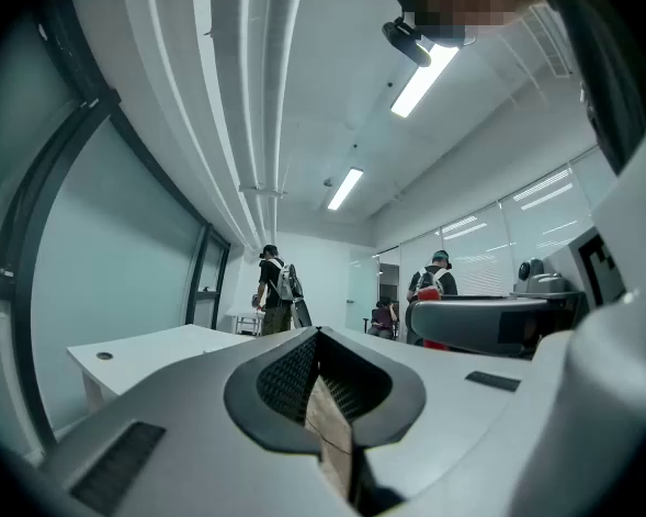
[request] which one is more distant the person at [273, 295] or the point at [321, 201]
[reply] the point at [321, 201]
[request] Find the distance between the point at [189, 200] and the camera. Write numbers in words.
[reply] four feet
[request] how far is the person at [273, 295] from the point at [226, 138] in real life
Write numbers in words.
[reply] five feet
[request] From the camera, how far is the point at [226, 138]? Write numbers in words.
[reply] three feet
